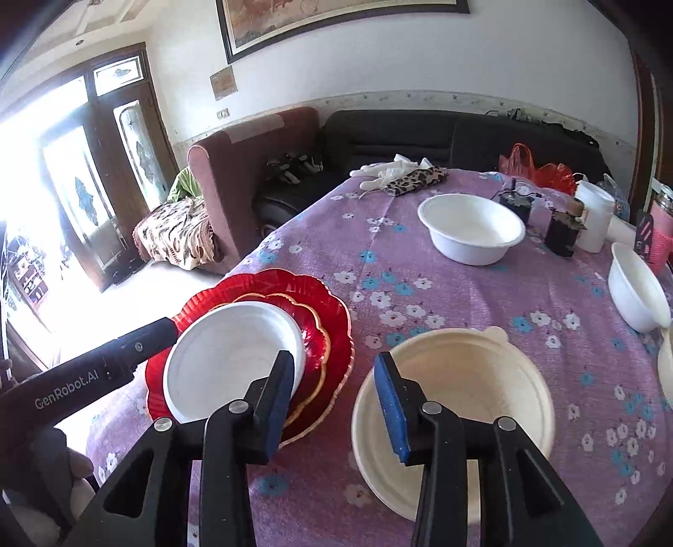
1. I need to know which of point column 406, row 150 and point column 308, row 337 is farther from the camera.
point column 406, row 150
2. What is the depth value of point column 461, row 258 (inches)?
~11.5in
3. How much distance separates the camera from point column 433, row 84 (inches)?
~43.8in
4. Could you check if point column 446, row 275 is closer to the camera than 5.4in?
no
5. Which is farther out, point column 369, row 434 or point column 319, row 254?
point column 319, row 254
6. How long would a straight line from point column 308, row 337 to point column 433, row 84 be (inches)?
~66.6in
